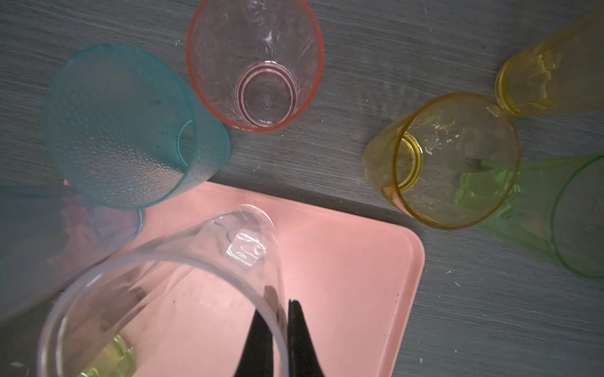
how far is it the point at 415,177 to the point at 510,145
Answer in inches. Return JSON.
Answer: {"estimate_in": 3.6}
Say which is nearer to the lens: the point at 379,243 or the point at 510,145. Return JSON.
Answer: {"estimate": "point at 510,145"}
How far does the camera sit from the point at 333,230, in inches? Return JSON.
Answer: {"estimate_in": 9.2}
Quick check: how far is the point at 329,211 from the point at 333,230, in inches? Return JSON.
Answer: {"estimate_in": 0.9}
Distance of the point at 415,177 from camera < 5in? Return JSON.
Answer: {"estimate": false}
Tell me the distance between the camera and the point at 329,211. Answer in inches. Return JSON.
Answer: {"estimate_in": 8.9}
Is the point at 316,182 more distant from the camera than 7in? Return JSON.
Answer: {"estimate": true}
